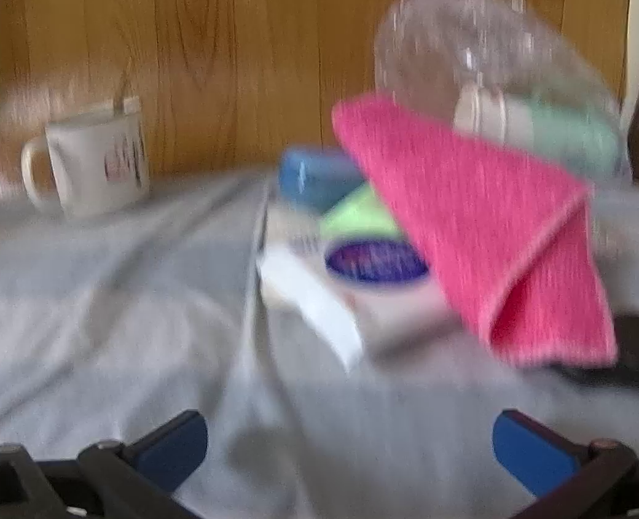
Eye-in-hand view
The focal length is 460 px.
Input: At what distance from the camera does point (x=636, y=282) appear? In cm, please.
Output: about 23.4 cm
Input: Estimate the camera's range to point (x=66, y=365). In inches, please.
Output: about 7.4 in
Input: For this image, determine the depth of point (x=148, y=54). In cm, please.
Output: about 44.3 cm
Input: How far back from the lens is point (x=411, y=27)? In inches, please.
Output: about 14.5 in
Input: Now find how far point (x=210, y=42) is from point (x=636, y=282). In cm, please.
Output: about 44.5 cm
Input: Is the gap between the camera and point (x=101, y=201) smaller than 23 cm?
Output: no
